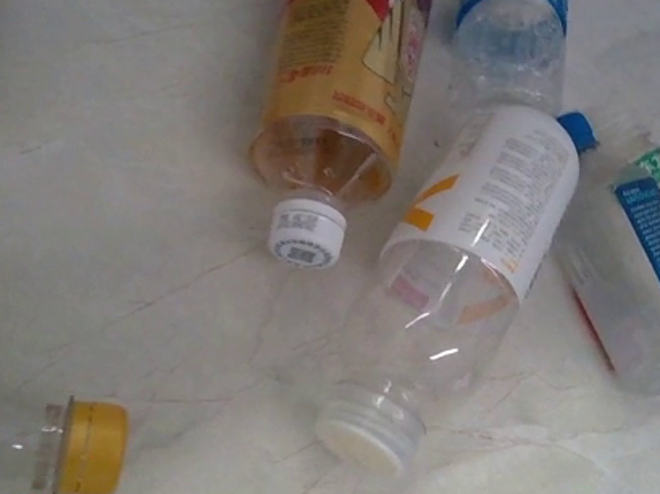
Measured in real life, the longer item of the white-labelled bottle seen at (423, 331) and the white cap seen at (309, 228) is the white-labelled bottle.
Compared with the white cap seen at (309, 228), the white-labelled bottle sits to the right in the photo.
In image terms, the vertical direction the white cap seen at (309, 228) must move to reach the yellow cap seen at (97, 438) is down.
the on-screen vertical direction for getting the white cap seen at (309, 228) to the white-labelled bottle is down
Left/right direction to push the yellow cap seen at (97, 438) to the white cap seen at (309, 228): right.
